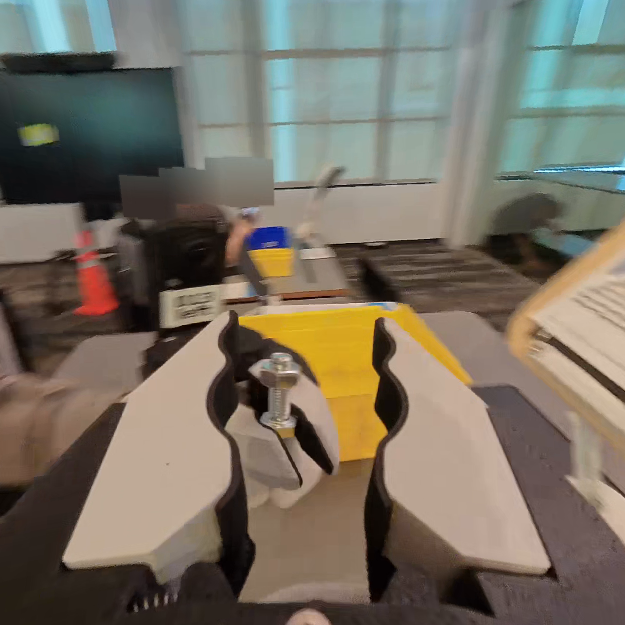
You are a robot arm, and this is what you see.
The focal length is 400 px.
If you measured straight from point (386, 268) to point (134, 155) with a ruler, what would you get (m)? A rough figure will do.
around 2.7 meters
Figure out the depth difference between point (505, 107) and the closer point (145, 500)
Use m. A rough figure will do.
around 4.8 meters
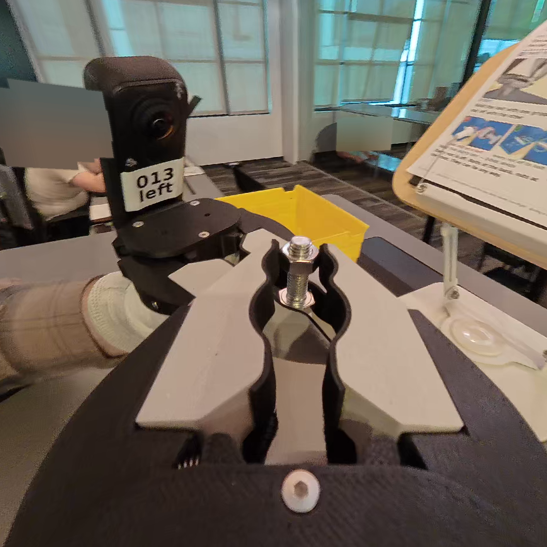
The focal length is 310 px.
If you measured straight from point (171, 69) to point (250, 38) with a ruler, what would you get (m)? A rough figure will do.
around 5.7 meters
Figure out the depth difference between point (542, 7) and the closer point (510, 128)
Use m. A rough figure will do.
around 3.0 meters
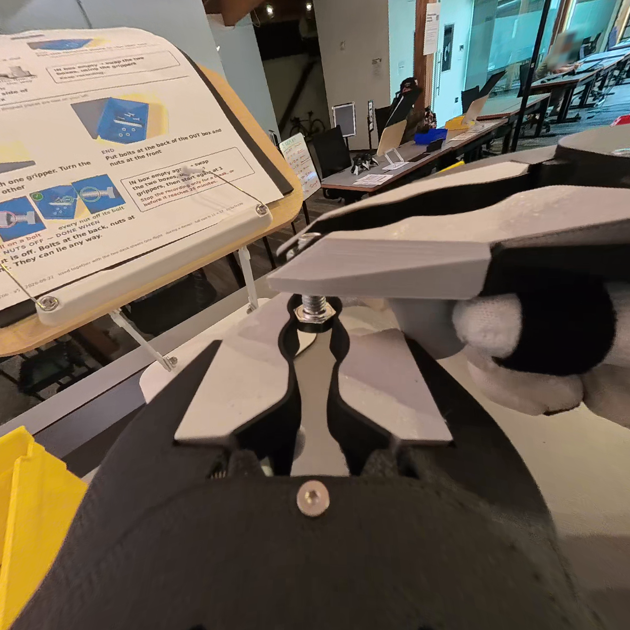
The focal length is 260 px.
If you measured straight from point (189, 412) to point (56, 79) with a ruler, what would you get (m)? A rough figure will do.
around 0.4 meters
